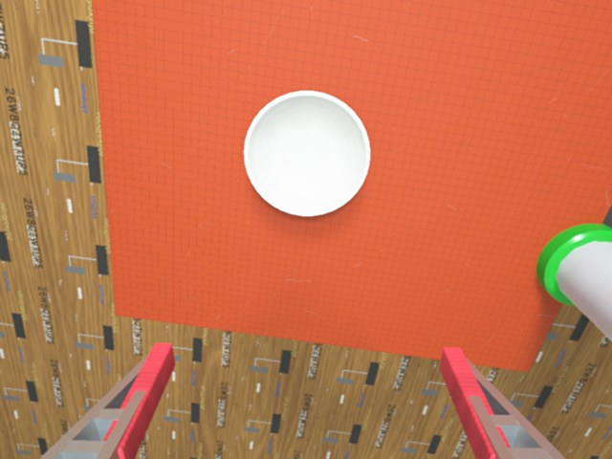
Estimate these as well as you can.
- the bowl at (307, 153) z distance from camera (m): 0.376
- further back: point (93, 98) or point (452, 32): point (93, 98)
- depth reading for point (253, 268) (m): 0.435
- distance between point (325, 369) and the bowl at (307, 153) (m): 1.144
